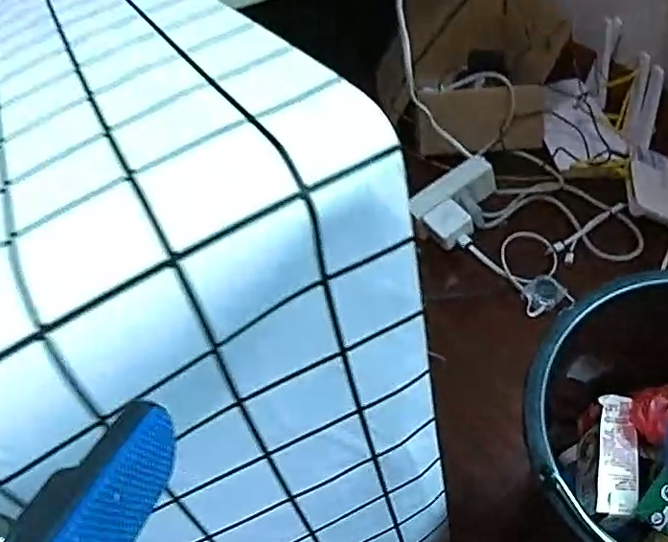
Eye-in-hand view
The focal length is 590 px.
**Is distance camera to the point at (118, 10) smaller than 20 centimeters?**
no

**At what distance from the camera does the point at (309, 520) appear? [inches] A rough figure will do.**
~11 inches

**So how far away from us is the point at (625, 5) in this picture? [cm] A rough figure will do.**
~83 centimeters

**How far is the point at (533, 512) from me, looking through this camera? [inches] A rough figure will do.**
~20 inches

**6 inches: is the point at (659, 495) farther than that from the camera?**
yes

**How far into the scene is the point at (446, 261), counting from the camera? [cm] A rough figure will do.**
~73 centimeters

